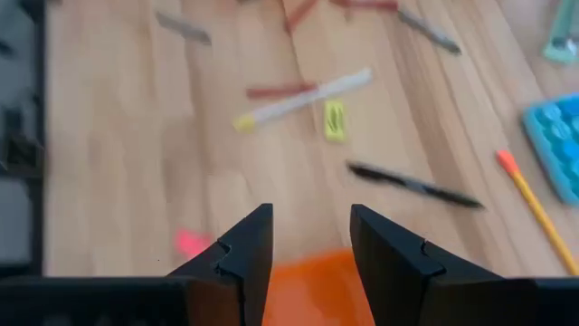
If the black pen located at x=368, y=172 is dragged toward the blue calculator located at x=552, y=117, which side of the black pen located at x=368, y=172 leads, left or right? right
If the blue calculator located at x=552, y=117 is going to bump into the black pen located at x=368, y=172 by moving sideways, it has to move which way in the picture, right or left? left
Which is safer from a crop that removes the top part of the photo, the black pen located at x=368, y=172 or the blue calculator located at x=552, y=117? the black pen
